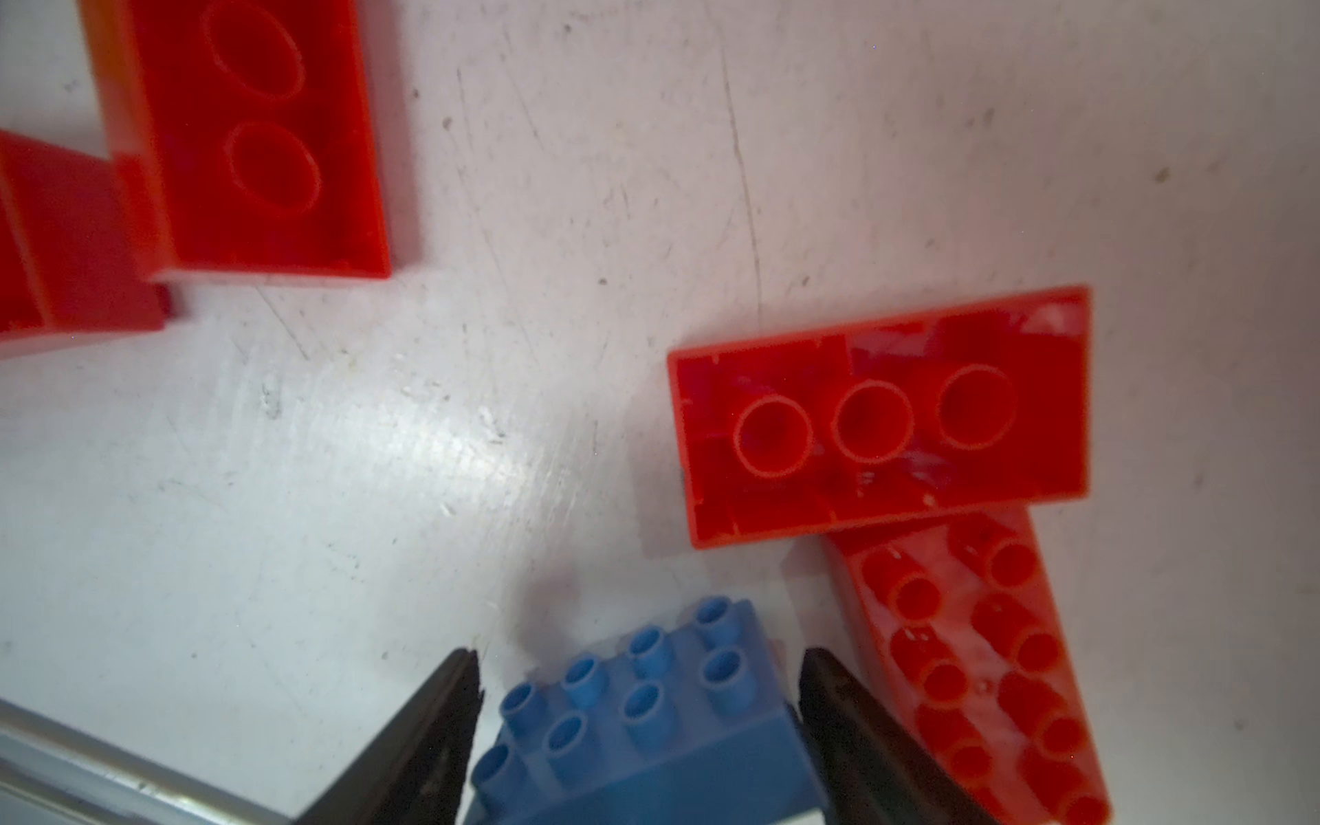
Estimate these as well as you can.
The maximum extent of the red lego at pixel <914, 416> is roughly 6cm.
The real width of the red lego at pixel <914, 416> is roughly 3cm.
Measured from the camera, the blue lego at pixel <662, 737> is 8cm away.
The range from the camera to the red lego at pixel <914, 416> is 8cm.
